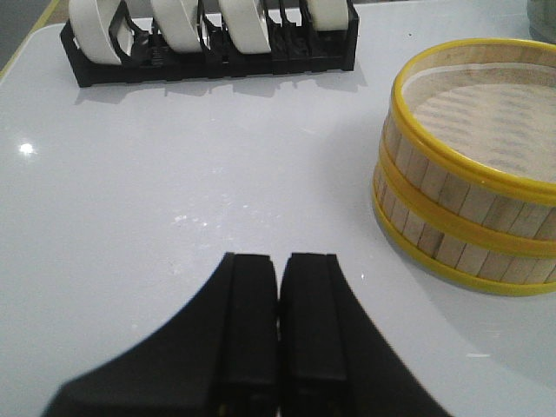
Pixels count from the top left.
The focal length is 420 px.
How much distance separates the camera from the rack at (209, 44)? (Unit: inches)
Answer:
It's about 24.6 inches away.
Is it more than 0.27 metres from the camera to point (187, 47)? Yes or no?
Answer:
yes
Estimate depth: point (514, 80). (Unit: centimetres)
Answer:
It's roughly 43.3 centimetres from the lens.
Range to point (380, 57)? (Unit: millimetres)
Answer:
Its depth is about 661 millimetres.
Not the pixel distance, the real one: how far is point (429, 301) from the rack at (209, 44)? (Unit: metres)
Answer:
About 0.462 metres, straight-line.
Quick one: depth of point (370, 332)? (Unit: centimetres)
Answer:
It's 8.4 centimetres away.
